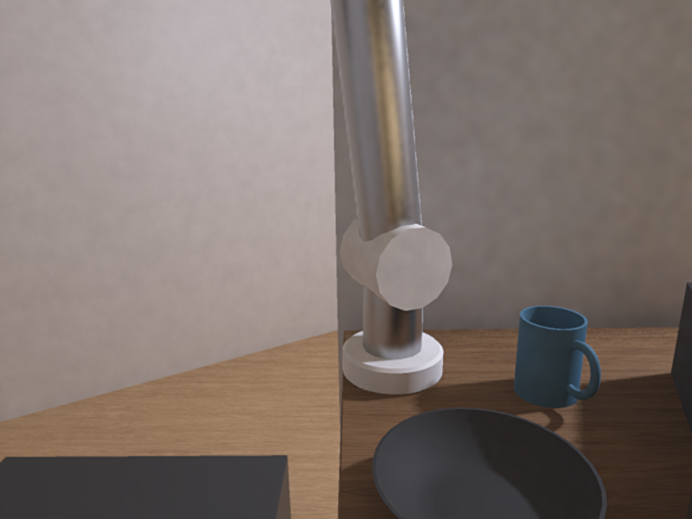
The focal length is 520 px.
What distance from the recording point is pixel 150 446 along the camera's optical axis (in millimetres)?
1959

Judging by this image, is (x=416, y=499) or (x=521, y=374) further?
(x=521, y=374)

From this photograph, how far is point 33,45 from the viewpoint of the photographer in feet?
6.243

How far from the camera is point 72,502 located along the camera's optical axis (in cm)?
131.6

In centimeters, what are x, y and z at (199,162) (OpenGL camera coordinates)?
(-65.6, 43.5, -232.6)

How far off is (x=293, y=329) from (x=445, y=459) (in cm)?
235.5

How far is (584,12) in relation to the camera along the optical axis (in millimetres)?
687

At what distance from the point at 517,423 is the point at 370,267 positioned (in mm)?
215

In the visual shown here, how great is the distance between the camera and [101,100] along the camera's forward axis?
2.063 m

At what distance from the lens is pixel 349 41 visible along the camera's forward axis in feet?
1.705

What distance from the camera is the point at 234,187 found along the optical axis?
2.442 metres

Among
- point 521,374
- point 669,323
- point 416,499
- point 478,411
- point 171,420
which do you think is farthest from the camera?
point 171,420

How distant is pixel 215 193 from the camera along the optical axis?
2.399m

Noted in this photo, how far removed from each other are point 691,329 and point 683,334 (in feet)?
0.119

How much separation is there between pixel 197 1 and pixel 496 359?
2077mm

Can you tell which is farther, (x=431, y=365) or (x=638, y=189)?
(x=638, y=189)

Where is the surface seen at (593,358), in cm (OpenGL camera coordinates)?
(25.5, -10.2, -53.5)

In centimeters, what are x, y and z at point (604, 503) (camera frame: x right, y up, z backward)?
(19.1, -18.1, -38.5)

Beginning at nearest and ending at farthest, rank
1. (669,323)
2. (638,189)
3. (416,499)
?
(416,499) → (638,189) → (669,323)

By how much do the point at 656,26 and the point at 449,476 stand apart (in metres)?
0.637

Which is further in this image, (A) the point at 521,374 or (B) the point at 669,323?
(B) the point at 669,323

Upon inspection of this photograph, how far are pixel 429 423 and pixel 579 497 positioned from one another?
14.0 centimetres

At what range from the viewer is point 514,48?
70.1cm
